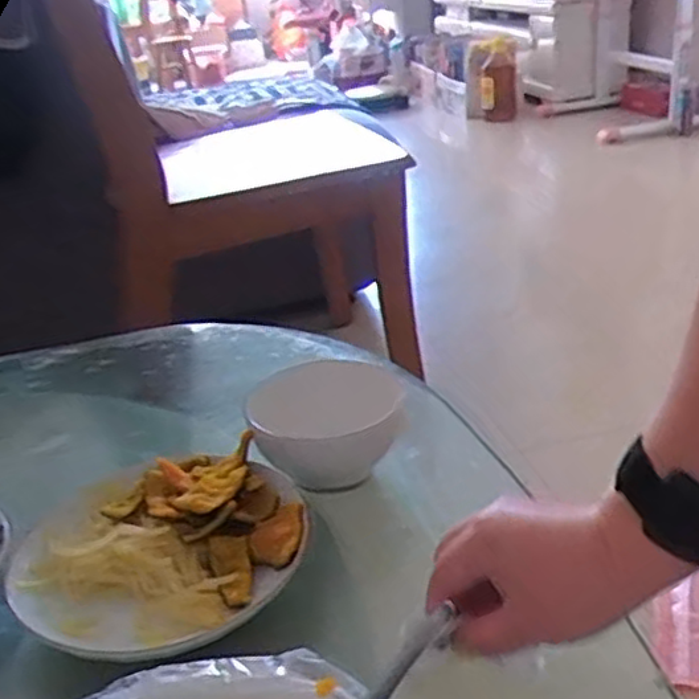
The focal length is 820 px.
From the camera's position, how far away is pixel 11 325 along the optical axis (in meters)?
1.46

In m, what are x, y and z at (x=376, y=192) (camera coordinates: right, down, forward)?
(0.040, -0.233, 1.209)

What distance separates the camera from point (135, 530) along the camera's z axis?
1.630 ft

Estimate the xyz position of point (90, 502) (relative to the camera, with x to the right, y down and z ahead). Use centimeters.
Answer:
(-16.3, 9.6, 52.0)

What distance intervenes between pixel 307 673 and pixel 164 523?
0.18 metres

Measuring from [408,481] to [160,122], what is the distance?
2.587ft

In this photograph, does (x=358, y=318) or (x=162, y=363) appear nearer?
(x=162, y=363)

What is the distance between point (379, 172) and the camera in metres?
1.19

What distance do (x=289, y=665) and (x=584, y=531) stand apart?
5.79 inches

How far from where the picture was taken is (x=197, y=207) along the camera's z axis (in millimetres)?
1059

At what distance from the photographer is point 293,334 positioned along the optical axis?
0.80 metres

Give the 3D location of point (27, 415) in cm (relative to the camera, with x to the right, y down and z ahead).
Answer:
(-26.9, 5.5, 68.8)

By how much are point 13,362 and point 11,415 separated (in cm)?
10.3

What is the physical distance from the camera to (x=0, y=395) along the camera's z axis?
0.72 metres

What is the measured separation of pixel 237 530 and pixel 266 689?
0.524 ft

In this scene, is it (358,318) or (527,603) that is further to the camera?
(358,318)

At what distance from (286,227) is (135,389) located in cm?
50.6

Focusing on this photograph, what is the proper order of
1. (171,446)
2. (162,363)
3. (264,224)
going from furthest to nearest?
(264,224), (162,363), (171,446)

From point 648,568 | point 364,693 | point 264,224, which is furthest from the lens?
point 264,224

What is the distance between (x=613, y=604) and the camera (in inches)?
15.01

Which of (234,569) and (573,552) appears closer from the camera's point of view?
(573,552)

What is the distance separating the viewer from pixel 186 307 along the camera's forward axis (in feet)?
5.27

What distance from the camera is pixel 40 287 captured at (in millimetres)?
1422
